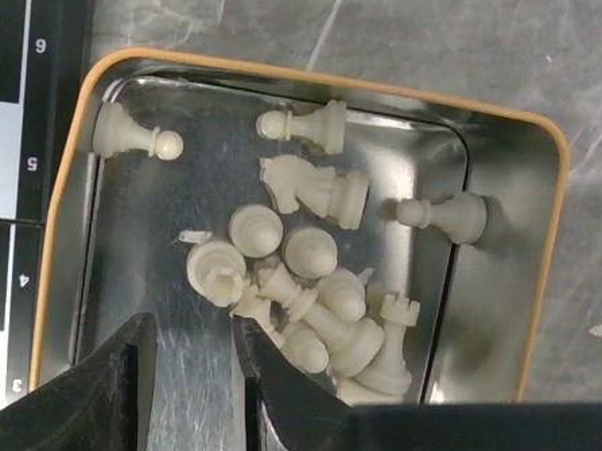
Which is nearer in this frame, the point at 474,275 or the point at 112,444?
the point at 112,444

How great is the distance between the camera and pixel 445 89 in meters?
0.19

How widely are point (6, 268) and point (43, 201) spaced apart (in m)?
0.02

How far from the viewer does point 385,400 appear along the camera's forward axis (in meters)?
0.18

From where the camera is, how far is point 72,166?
0.13m

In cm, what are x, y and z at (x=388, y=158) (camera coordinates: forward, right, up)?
(19.0, 2.6, 2.1)

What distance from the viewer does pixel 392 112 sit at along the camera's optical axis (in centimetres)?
18.6

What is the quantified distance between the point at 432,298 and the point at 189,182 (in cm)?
8.7

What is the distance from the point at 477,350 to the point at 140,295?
103 millimetres

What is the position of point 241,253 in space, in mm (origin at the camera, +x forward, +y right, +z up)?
(179, -19, -9)

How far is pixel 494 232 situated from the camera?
7.02 inches

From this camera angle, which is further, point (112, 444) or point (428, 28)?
point (428, 28)

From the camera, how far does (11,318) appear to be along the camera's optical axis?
0.16 m

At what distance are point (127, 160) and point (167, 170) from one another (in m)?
0.01

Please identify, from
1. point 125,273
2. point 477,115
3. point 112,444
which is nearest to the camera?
point 112,444

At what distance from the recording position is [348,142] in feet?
0.61

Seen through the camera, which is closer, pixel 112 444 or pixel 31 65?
pixel 112 444

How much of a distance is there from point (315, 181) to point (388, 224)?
0.03 m

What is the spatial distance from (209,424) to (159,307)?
0.04 meters

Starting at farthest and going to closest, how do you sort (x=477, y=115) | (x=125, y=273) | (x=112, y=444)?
(x=125, y=273), (x=477, y=115), (x=112, y=444)

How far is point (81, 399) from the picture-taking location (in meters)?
0.09

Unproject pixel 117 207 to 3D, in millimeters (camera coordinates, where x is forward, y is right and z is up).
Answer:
(174, -56, 5)

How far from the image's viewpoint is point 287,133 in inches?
6.90
